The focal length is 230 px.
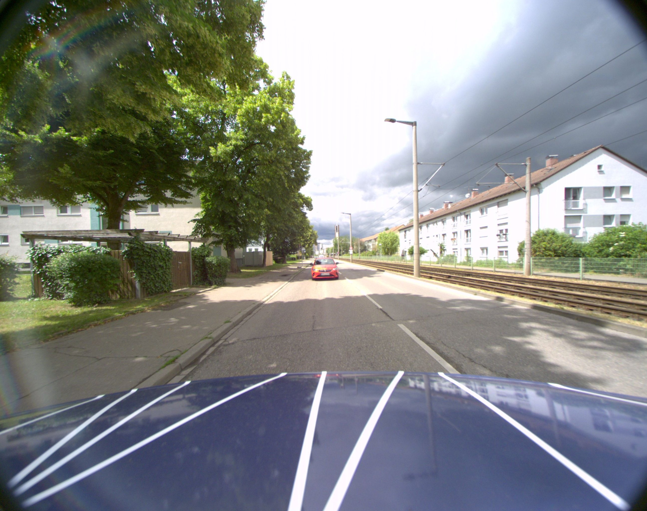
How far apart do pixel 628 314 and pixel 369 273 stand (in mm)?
14743

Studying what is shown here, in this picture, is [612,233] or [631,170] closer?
[612,233]

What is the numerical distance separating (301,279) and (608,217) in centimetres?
3105

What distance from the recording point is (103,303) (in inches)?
274

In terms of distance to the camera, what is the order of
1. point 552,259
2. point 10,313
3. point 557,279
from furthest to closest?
point 552,259
point 557,279
point 10,313

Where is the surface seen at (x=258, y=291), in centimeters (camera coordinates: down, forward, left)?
(160, 1100, 322)

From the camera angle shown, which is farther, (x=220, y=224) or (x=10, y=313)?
(x=220, y=224)

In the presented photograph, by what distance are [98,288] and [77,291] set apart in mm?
458

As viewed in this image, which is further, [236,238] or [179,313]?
[236,238]

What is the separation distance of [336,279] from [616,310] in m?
11.6

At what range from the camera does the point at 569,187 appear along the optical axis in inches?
873

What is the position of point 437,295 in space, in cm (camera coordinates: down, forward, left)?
(146, 886, -440)

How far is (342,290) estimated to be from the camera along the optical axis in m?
11.1

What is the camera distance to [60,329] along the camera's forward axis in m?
4.86

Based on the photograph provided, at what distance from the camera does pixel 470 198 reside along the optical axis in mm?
41189

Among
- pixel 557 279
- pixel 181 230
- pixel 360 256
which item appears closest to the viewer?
pixel 557 279

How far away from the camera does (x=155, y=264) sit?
8.09 m

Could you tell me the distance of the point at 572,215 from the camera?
22.3 meters

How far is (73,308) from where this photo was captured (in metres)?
6.38

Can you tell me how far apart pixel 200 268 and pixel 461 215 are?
3765cm

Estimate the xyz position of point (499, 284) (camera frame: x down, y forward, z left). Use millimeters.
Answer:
(1429, 12245, -9413)

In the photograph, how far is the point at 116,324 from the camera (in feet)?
17.7

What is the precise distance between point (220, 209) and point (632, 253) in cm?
2306
